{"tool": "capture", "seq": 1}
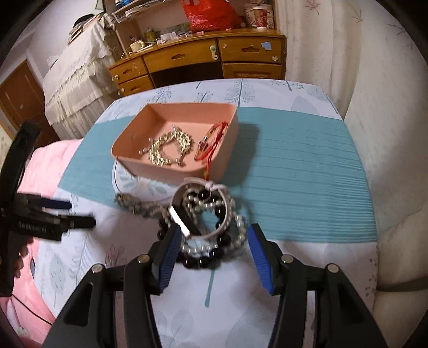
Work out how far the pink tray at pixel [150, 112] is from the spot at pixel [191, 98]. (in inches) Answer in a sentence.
The pink tray at pixel [150, 112] and the spot at pixel [191, 98] sit about 4.3 inches from each other.

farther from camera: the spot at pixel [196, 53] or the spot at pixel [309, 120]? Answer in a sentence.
Depth comparison of the spot at pixel [196, 53] and the spot at pixel [309, 120]: the farther is the spot at pixel [196, 53].

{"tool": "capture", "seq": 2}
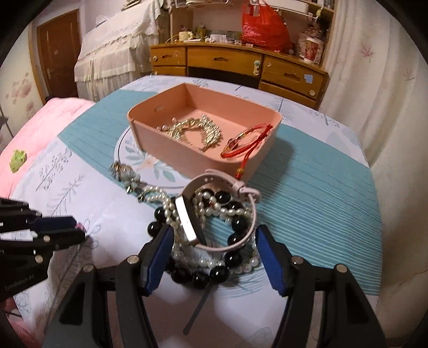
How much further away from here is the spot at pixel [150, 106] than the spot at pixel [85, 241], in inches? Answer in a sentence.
In this image, the spot at pixel [150, 106] is behind the spot at pixel [85, 241] by roughly 3.4 inches.

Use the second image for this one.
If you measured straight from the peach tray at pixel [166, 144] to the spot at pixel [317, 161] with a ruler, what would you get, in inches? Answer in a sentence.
The distance separating the peach tray at pixel [166, 144] and the spot at pixel [317, 161] is roughly 8.1 inches.

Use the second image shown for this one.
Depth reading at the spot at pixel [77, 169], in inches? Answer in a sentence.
From the lens, the spot at pixel [77, 169] is about 7.1 inches away.

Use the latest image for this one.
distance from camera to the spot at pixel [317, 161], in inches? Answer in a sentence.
The range from the camera to the spot at pixel [317, 161] is 8.1 inches.

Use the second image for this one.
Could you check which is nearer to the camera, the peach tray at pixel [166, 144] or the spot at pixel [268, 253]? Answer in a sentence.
Of the peach tray at pixel [166, 144] and the spot at pixel [268, 253], nearest the camera position is the spot at pixel [268, 253].

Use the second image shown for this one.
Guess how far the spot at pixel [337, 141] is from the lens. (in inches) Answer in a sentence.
The photo places the spot at pixel [337, 141] at a depth of 9.7 inches.

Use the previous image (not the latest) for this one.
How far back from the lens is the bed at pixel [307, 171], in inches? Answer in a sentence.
The camera is separated from the bed at pixel [307, 171] by 7.6 inches.

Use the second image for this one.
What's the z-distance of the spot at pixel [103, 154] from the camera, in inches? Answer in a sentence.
The distance between the lens and the spot at pixel [103, 154] is 7.9 inches.

